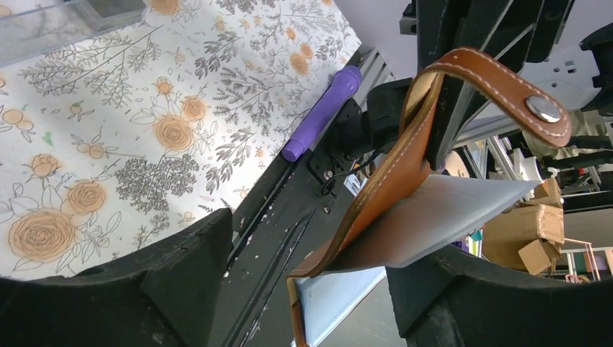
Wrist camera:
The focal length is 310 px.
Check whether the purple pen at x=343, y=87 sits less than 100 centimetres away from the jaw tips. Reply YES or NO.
YES
